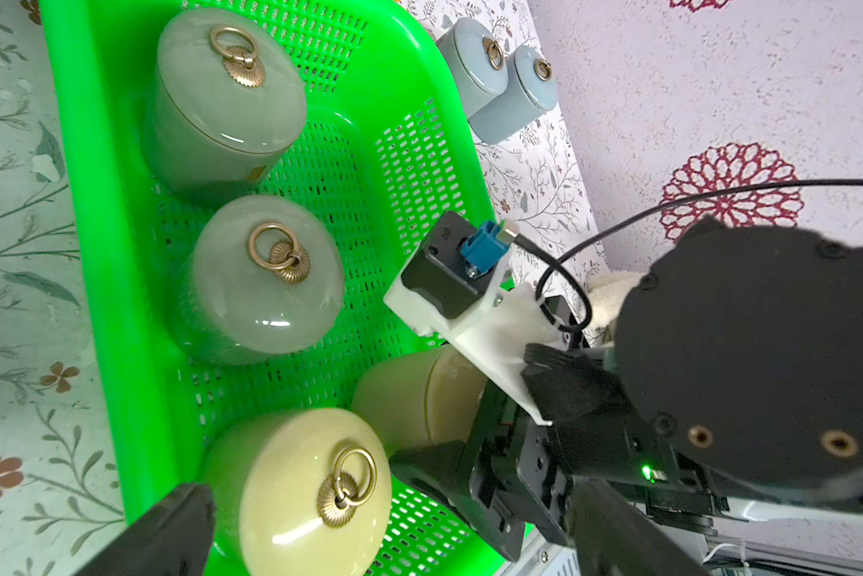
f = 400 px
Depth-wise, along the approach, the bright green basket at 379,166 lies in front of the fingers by 12.3 inches.
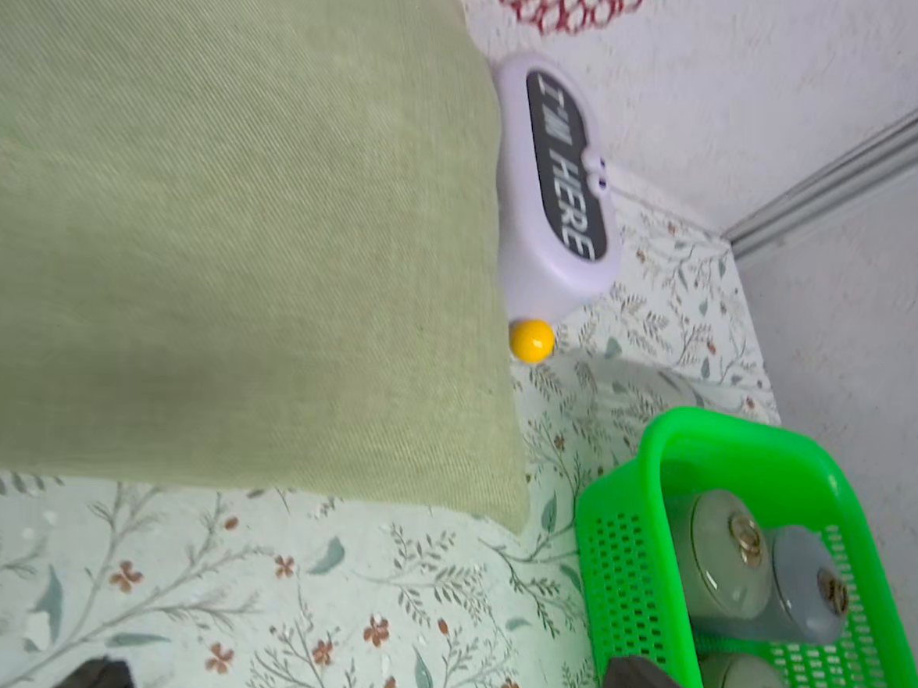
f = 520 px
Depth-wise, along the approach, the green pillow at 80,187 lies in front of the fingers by 5.0 inches.
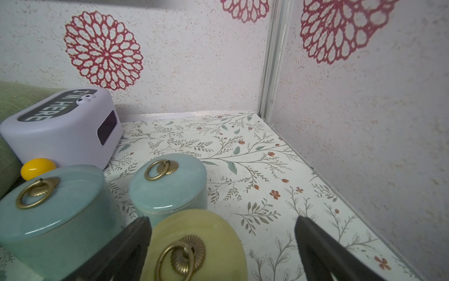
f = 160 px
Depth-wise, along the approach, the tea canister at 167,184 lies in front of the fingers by 2.1 inches.
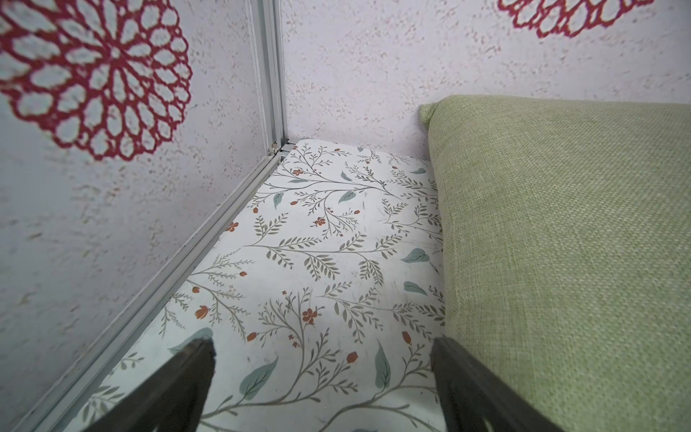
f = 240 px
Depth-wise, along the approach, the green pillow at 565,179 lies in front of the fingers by 3.7 inches.
